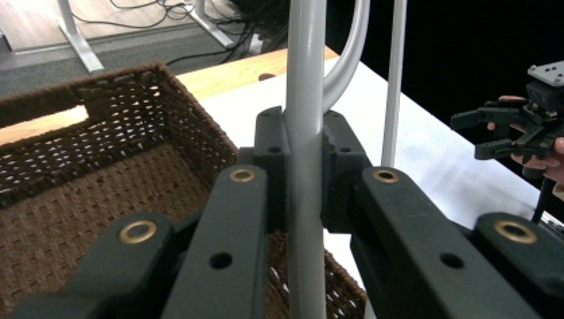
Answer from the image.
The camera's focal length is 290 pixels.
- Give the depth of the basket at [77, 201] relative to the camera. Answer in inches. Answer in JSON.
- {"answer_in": 12.9}
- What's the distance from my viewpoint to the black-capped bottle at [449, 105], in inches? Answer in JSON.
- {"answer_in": null}
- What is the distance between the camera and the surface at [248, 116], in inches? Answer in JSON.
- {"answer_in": 19.6}
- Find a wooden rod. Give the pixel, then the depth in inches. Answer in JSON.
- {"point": null, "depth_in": null}
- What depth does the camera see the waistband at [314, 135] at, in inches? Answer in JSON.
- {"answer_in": null}
